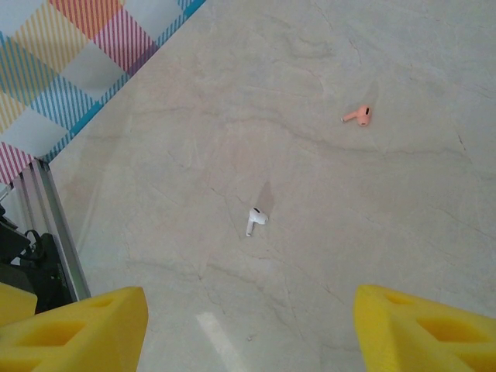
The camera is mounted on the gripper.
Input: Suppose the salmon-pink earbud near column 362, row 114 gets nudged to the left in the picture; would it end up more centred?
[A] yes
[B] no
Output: [A]
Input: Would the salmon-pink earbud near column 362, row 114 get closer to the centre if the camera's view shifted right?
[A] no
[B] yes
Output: [B]
